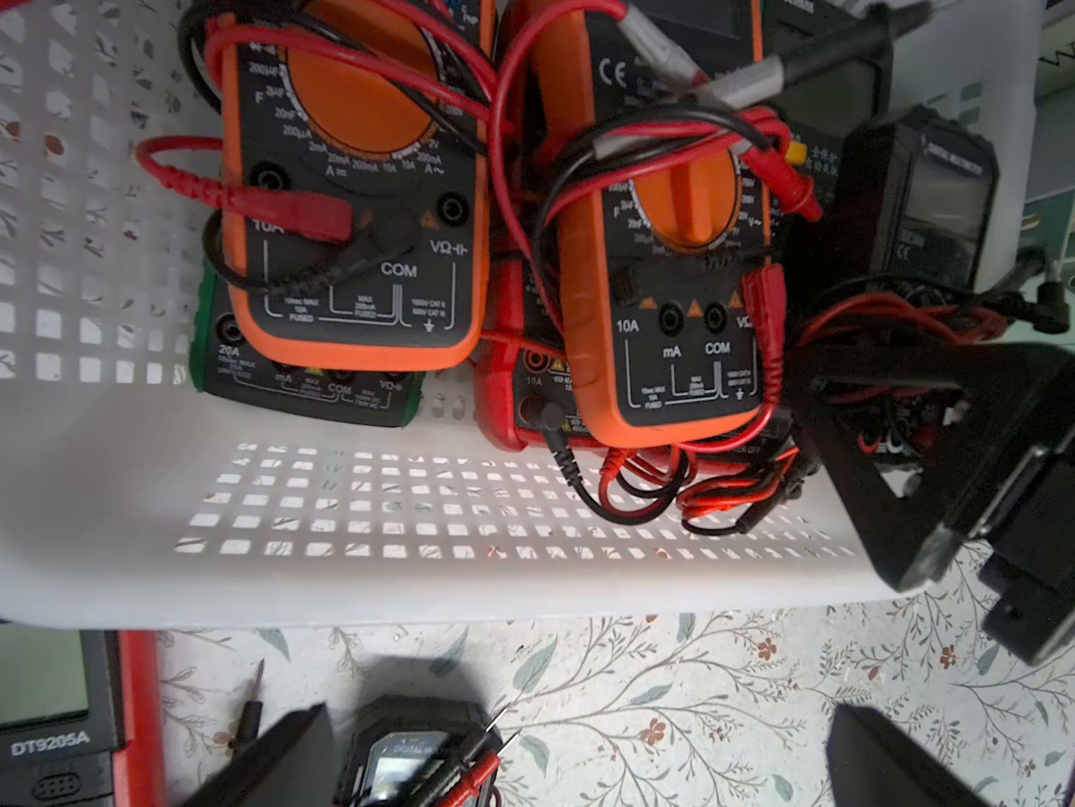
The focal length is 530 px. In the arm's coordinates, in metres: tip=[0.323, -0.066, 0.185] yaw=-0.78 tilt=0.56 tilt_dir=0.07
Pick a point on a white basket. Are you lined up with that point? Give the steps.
White basket: pixel (77, 492)
Where the gripper would land: (488, 606)
Gap right in the picture ≈ -0.101 m
Gap up in the picture ≈ 0.034 m
Picture right, in the arm's axes = (cos(yaw), sin(yaw)) = (cos(-0.78), sin(-0.78)) = (0.711, -0.703)
Picture up, in the arm's axes = (-sin(yaw), cos(yaw)) = (0.703, 0.711)
Move = gap right × picture right + gap up × picture up = -0.101 × (0.711, -0.703) + 0.034 × (0.703, 0.711) = (-0.048, 0.095) m
Goal = tip + move = (0.323, -0.066) + (-0.048, 0.095) = (0.275, 0.029) m
Length of the move = √((-0.048)² + 0.095²) = 0.106 m
Lined up (within 0.02 m)? 0.106 ≥ 0.02, so no
